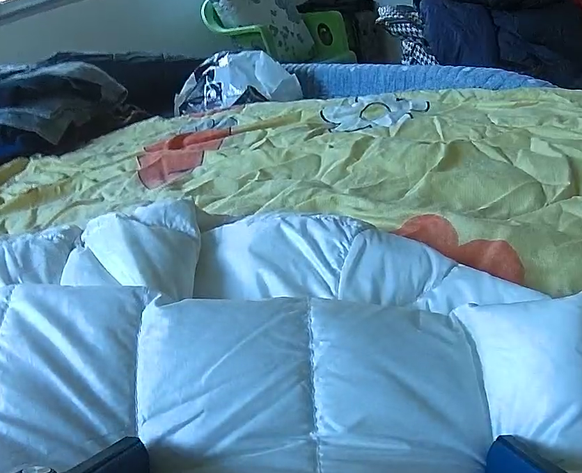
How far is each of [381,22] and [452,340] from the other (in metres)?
1.462

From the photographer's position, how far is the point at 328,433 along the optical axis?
0.137 meters

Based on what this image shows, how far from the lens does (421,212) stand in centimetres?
26.9

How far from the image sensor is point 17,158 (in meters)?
0.588

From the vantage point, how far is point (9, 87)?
0.615 m

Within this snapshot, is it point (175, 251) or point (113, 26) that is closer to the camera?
point (175, 251)

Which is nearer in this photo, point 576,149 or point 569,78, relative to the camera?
point 576,149

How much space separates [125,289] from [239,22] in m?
1.938

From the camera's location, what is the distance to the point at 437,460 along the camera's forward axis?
0.412 ft

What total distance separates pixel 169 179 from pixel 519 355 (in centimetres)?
32.9

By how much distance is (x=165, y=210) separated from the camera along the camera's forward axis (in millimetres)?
237

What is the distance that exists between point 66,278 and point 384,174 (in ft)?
0.692

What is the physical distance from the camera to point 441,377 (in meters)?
0.146

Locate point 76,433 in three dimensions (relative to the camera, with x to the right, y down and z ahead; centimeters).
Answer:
(-6.6, 5.7, 13.9)

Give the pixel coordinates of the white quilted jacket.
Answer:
[260,372]

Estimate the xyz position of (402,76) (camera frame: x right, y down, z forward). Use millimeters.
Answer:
(132, -199, 606)

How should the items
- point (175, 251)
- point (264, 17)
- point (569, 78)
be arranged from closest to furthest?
point (175, 251) < point (569, 78) < point (264, 17)

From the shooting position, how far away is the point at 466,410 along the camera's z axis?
0.136 meters
